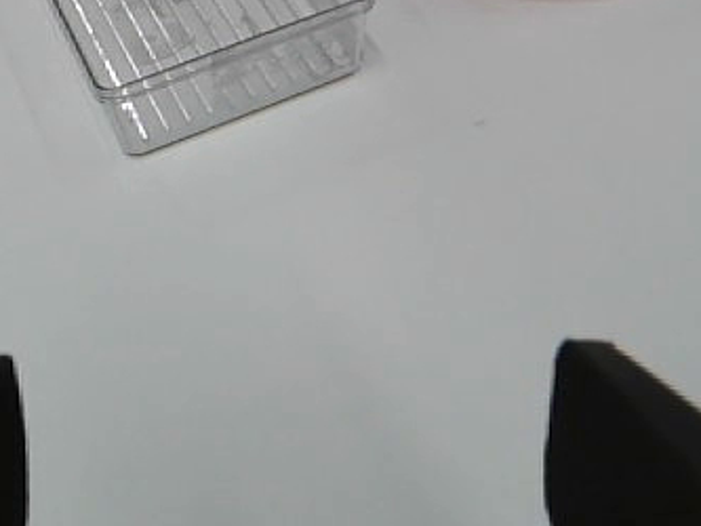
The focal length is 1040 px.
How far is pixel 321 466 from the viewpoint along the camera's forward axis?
15.14 inches

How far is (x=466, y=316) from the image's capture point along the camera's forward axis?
41.9 cm

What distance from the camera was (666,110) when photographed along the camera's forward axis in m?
0.480

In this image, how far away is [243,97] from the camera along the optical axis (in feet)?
1.552

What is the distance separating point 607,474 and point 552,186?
0.358 m

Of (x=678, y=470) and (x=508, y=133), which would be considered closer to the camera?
(x=678, y=470)

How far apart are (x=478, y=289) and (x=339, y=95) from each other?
0.401ft

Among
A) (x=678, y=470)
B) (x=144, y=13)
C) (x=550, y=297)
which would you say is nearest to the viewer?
(x=678, y=470)

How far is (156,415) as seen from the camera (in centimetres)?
39.6

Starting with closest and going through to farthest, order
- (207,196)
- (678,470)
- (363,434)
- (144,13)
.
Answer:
(678,470), (363,434), (207,196), (144,13)

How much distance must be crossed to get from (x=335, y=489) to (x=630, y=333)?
0.425ft

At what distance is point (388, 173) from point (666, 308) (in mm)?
126

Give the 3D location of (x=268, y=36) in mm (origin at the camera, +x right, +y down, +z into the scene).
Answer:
(-36, -99, 445)

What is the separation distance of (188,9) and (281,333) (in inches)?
7.87

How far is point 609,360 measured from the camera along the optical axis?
0.115m

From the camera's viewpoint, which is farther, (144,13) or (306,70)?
(144,13)

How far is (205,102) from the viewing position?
0.463 meters

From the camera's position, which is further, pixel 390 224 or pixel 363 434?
pixel 390 224

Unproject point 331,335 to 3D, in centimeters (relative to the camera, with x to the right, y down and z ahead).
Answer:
(-0.8, 2.8, 41.5)

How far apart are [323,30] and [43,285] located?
0.541ft

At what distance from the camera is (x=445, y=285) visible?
428 mm

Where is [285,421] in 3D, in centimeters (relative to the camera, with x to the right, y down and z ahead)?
(-2.5, 5.8, 39.4)

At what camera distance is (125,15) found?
52.2 centimetres
